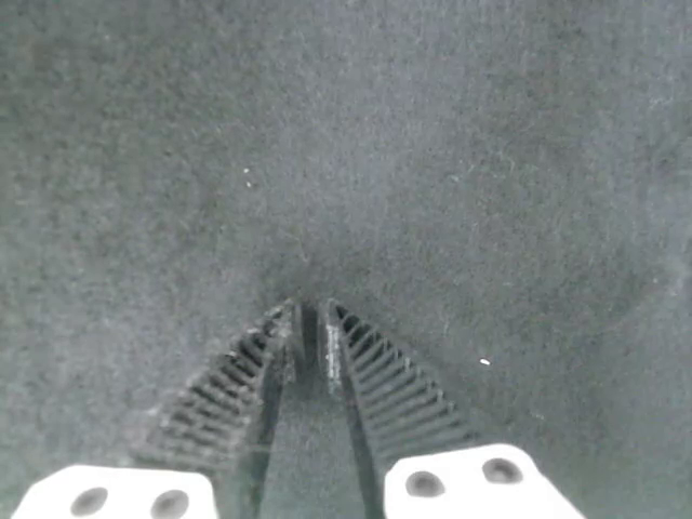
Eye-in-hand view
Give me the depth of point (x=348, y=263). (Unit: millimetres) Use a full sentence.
The distance between the camera and point (x=348, y=263) comes out to 127 millimeters.

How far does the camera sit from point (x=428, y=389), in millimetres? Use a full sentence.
In this image, the depth of point (x=428, y=389) is roughly 94 millimeters.

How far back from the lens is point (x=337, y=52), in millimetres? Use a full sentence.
The distance between the lens and point (x=337, y=52) is 122 millimeters.

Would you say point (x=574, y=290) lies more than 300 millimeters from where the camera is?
no

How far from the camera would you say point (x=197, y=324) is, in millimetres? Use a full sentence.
Seen from the camera, point (x=197, y=324) lies at a depth of 122 millimeters.

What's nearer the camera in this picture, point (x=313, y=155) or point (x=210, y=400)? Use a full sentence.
Depth-wise, of point (x=313, y=155) and point (x=210, y=400), the nearer is point (x=210, y=400).

